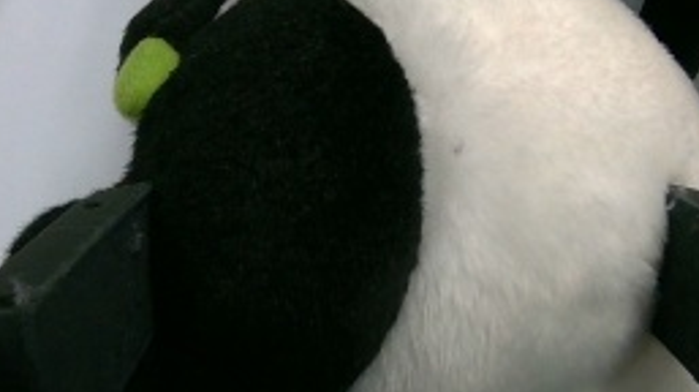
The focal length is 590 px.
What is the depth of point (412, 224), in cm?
8.4
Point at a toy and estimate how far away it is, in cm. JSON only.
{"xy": [425, 126], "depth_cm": 8.8}
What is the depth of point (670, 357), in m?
0.092
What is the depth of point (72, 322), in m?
0.064
